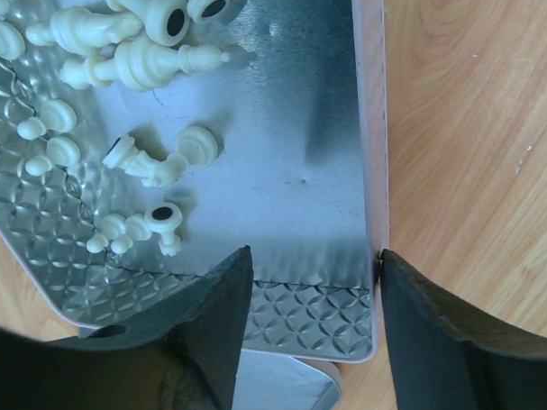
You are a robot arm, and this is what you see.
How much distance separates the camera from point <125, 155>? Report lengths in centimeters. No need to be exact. 18 cm
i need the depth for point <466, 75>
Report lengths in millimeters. 135 mm
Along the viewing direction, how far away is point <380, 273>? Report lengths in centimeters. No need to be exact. 14 cm
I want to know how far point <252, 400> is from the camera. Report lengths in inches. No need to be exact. 12 in
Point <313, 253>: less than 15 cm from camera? no
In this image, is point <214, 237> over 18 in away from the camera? no
